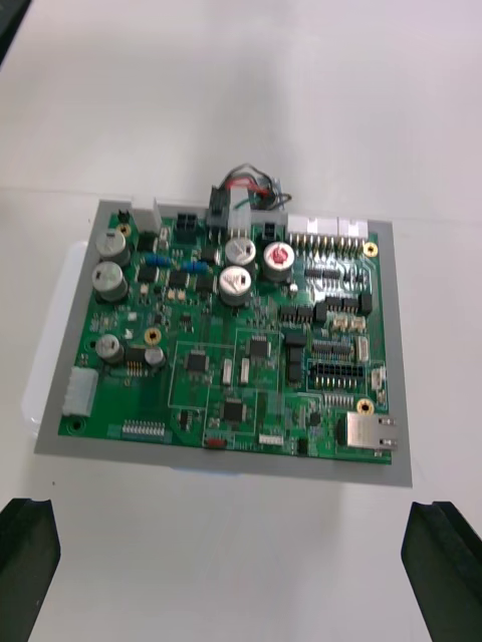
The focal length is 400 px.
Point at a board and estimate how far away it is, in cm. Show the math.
Location: (271, 393)
Endpoints: (84, 325), (383, 347)
Apparent span = sqrt((383 - 84)**2 + (347 - 325)**2) = 300 px
Physical span ~ 17.0 cm
Distance from the camera = focal length * physical span / apparent span = 400 * 17.0 / 300 = 22.7 cm
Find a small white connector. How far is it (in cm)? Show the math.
Location: (80, 391)
Endpoints: (75, 414), (85, 368)
Apparent span = sqrt((85 - 75)**2 + (414 - 368)**2) = 47 px
Physical span ~ 2.4 cm
Distance from the camera = focal length * physical span / apparent span = 400 * 2.4 / 47 = 20.4 cm
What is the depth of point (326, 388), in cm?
21.2
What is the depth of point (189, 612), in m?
0.290
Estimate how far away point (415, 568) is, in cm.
9.7
